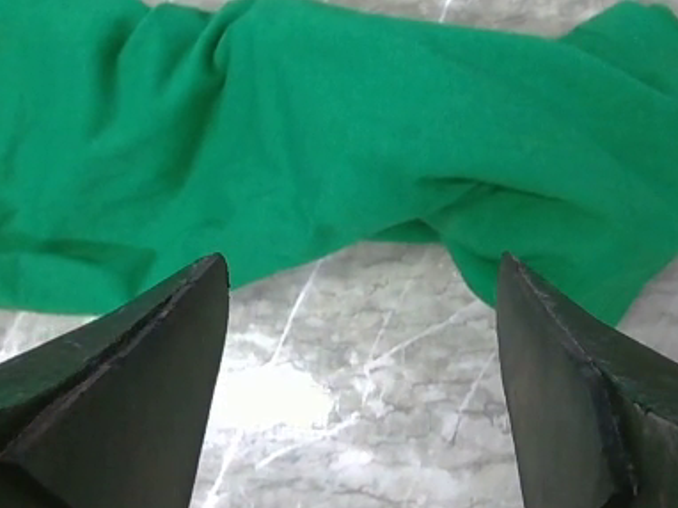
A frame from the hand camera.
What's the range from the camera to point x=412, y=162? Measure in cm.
19.9 centimetres

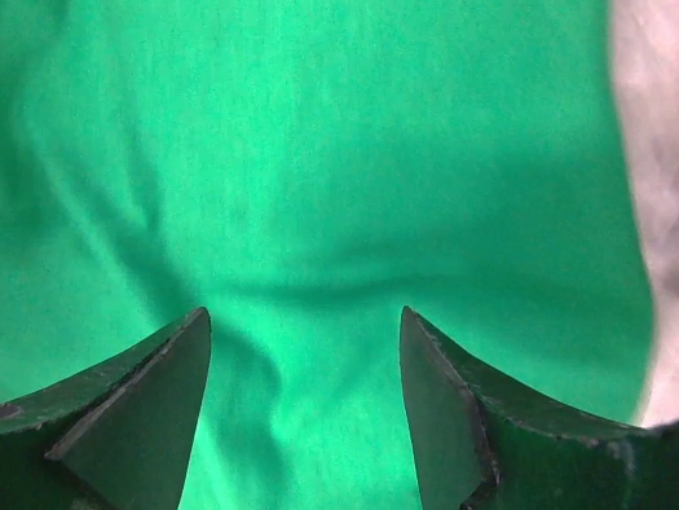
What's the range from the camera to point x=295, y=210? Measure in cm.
17.6 centimetres

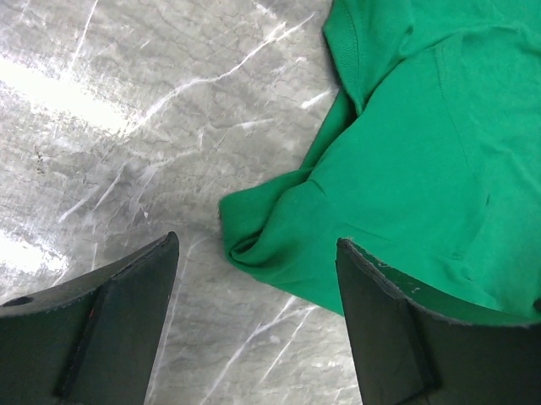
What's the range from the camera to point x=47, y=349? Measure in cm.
6.4 centimetres

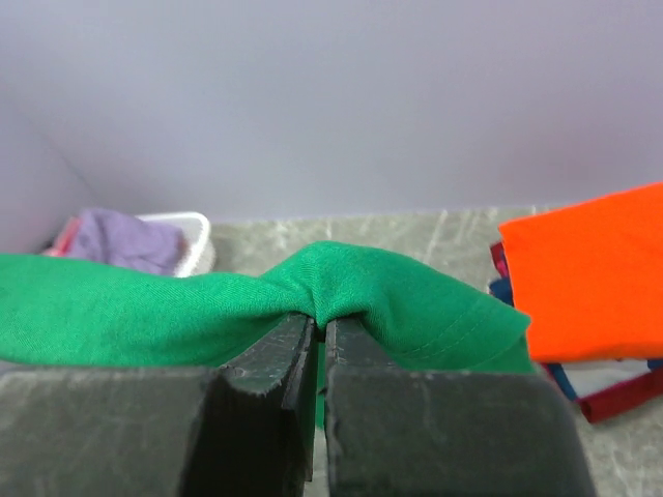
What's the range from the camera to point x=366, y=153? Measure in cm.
74.7 centimetres

